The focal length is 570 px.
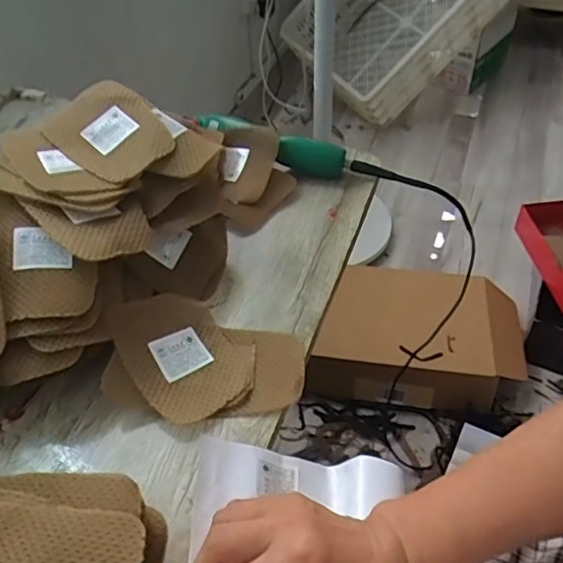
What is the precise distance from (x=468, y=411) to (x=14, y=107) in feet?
3.03

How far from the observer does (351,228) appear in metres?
0.64

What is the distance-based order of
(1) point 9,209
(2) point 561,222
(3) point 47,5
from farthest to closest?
(3) point 47,5, (2) point 561,222, (1) point 9,209

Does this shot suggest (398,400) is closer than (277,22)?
Yes

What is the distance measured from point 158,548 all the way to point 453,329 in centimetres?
79.2

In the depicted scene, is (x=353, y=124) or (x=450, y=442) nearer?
(x=450, y=442)

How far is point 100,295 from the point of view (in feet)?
1.56

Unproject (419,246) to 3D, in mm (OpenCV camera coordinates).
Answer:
(344, -88, 1411)

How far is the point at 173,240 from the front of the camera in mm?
570

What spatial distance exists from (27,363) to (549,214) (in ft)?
3.57

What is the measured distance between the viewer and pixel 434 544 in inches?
13.22

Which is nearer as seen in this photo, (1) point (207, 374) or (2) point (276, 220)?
(1) point (207, 374)

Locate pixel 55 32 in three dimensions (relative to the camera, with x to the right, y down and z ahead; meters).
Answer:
(-0.598, -0.658, 1.499)

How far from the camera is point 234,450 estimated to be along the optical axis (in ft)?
1.39

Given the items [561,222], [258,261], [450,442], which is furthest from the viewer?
[561,222]

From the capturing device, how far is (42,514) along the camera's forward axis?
0.37m

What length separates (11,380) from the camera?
0.45 metres

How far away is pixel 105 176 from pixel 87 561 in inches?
12.64

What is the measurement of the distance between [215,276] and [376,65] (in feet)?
5.07

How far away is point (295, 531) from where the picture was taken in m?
0.32

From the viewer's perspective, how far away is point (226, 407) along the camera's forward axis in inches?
18.65

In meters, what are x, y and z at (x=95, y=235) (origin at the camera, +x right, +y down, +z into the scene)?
(-0.157, -0.039, 0.479)

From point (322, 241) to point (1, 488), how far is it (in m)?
0.38
